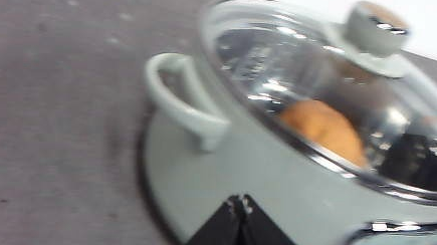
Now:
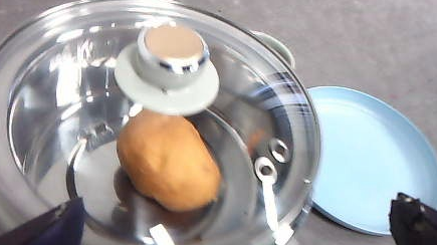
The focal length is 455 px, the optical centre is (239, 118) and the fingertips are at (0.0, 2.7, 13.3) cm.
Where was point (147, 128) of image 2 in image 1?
[311, 108]
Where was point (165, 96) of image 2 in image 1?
[360, 53]
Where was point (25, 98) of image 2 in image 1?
[225, 46]
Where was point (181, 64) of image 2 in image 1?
[388, 26]
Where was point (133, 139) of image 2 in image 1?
[296, 111]
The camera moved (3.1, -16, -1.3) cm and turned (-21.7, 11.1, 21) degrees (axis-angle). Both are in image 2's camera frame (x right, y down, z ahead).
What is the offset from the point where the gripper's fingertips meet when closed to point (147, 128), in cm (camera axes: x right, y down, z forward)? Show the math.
Match in image 1: (311, 108)
Lens distortion: small
With the camera's turn undone = (311, 108) rotated by (21.7, -11.1, -21) degrees = (183, -82)
Disparity in y = -82 - 128 = -210 px
Pixels from centre = -82 - 118 = -200 px
Depth = (focal length * move down - pixels from centre * move ahead) / disparity = (455 * (-16) - (-200) * (-1.3)) / (-210) = (-7280 - 260) / (-210) = -7540 / (-210) = 35.9 cm
Right of the camera = (x - centre x) * depth / focal length = (147 - 239) * 35.9 / 455 = -7.3 cm
Down from the camera = (y - centre y) * depth / focal length = (128 - 118) * 35.9 / 455 = 0.8 cm
Offset = (right, down, depth) - fingertips = (-7.3, 0.8, 35.9) - (0.0, 2.7, 13.3) = (-7.3, -1.9, 22.6) cm
Between the fingers? no
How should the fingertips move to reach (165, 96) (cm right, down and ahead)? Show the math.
Match in image 1: (360, 53)
Lens distortion: small
With the camera's turn undone = (360, 53) rotated by (21.7, -11.1, -21) degrees = (212, -164)
Disparity in y = -164 - 96 = -260 px
Pixels from centre = -164 - 118 = -282 px
Depth = (focal length * move down - pixels from centre * move ahead) / disparity = (455 * (-16) - (-282) * (-1.3)) / (-260) = (-7280 - 366.6) / (-260) = -7646.6 / (-260) = 29.4 cm
Right of the camera = (x - centre x) * depth / focal length = (165 - 239) * 29.4 / 455 = -4.8 cm
Down from the camera = (y - centre y) * depth / focal length = (96 - 118) * 29.4 / 455 = -1.4 cm
Offset = (right, down, depth) - fingertips = (-4.8, -1.4, 29.4) - (0.0, 2.7, 13.3) = (-4.8, -4.1, 16.1) cm
Between the fingers? no
